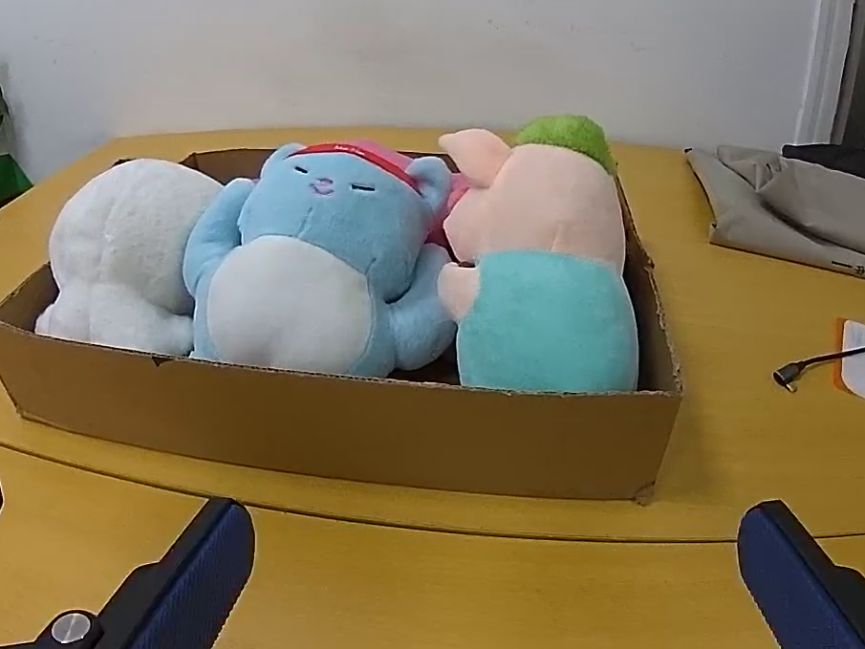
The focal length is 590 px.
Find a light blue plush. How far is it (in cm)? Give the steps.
Pixel: (549, 321)
Edge pixels: (463, 319), (636, 323)
Size in the image = sqrt((636 - 463)^2 + (323 - 319)^2) = 173 px
Real size: about 9.0 cm
Distance = focal length * real size / size in the image = 590 * 9.0 / 173 = 30.7 cm
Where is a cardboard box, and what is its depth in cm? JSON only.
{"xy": [421, 429], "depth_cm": 29.1}
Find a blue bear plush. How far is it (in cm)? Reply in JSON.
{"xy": [310, 265], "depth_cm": 31.4}
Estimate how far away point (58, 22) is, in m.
0.81
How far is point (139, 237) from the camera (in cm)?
33.2
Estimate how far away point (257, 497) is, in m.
0.31
